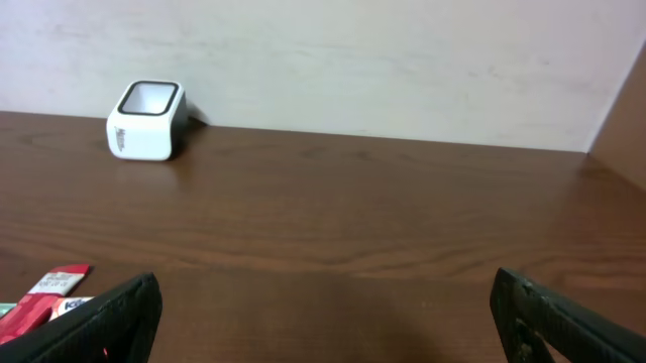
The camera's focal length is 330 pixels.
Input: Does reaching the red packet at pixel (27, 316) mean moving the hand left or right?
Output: Left
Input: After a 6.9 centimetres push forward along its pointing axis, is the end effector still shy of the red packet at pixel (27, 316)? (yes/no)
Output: Yes
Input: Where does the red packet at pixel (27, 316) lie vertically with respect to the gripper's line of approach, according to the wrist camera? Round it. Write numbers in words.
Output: Down by thirteen centimetres
